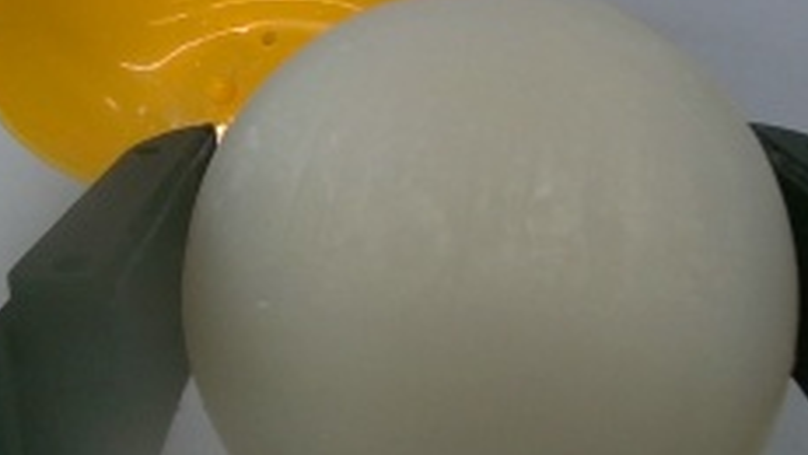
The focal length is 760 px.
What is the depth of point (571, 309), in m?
0.06
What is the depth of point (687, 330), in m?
0.07
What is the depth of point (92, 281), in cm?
6.5
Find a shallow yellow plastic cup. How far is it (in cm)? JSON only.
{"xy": [155, 12], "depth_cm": 18.7}
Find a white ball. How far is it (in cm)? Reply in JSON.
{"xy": [487, 285], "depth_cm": 6.4}
